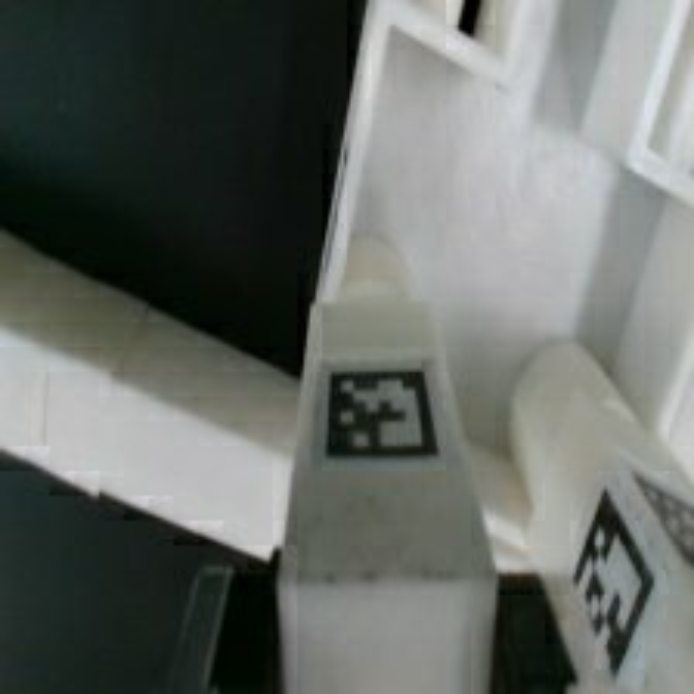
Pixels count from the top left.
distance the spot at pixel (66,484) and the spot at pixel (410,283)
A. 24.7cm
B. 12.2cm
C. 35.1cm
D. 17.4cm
B. 12.2cm
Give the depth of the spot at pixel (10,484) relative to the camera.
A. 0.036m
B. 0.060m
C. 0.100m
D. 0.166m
D. 0.166m
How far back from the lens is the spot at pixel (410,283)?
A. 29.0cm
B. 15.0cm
B. 15.0cm
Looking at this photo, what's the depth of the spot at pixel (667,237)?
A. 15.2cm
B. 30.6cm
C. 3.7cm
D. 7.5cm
A. 15.2cm
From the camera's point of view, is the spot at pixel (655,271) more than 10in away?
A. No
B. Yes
A. No
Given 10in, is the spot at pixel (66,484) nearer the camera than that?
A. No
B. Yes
B. Yes
